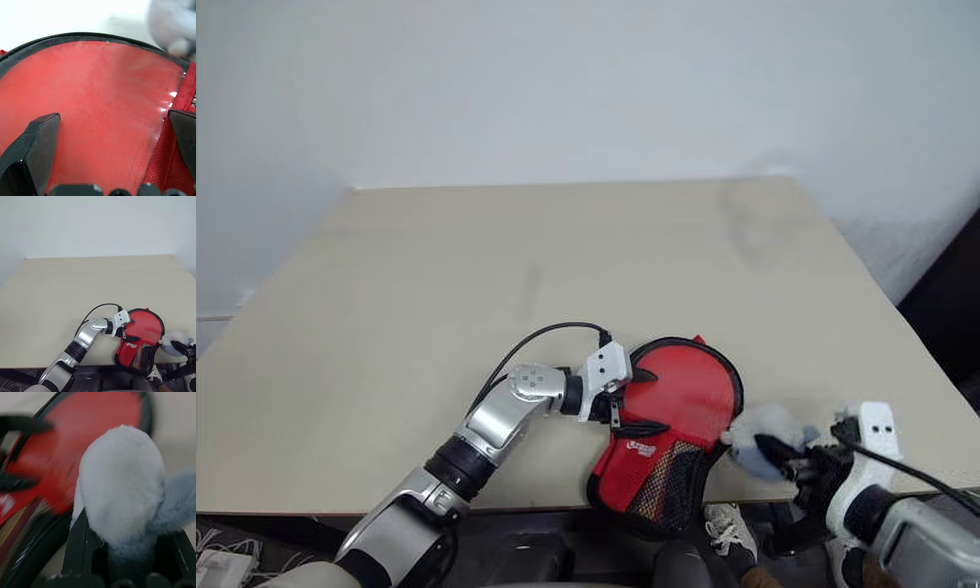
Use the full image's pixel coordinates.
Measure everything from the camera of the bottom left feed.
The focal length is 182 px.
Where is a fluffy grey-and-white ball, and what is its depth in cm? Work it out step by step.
Position in the image: (132, 487)
Edges: (84, 452), (166, 531)
Size in the image = sqrt((166 - 84)^2 + (531 - 452)^2) = 114 px
True size: about 4.1 cm
Depth = focal length * true size / size in the image = 182 * 4.1 / 114 = 6.5 cm
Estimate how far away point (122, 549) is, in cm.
6.1
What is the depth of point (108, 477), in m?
0.06
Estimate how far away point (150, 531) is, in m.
0.06
